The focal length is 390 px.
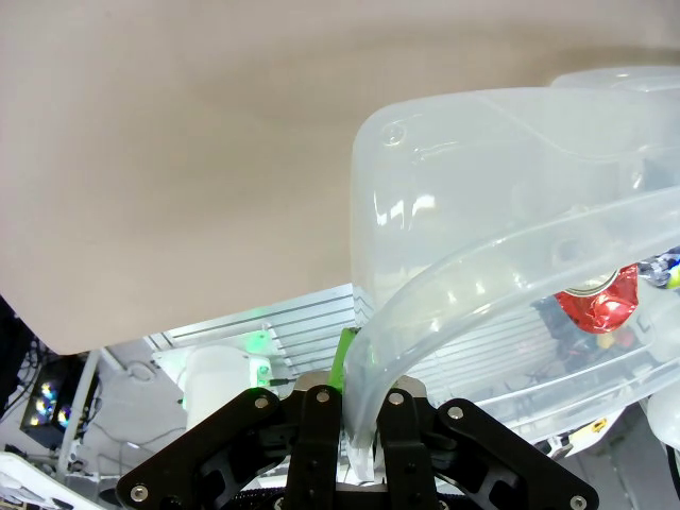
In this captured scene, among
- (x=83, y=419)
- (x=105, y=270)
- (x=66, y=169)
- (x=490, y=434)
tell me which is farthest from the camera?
(x=83, y=419)

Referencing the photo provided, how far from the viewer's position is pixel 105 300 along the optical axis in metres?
0.395

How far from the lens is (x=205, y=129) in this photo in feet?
0.968

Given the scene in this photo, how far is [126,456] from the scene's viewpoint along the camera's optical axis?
2.359 meters

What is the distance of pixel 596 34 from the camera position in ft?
0.863

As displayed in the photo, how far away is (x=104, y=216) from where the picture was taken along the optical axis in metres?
0.330

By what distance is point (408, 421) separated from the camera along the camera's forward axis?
100 millimetres

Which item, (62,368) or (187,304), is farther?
(62,368)

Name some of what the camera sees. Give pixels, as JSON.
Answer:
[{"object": "red can", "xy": [594, 309]}]

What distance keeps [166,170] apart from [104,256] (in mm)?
131

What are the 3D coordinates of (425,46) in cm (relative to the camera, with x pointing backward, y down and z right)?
(-27.2, -17.2, 6.9)

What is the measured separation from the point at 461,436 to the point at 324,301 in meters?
0.545

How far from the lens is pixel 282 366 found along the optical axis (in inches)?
28.27

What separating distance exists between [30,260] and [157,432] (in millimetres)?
2349

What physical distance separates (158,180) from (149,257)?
9.2cm

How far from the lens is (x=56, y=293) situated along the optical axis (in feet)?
1.246

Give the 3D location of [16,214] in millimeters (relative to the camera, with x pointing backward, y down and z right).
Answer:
(-308, -50, -349)

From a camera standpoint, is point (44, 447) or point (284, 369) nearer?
point (284, 369)
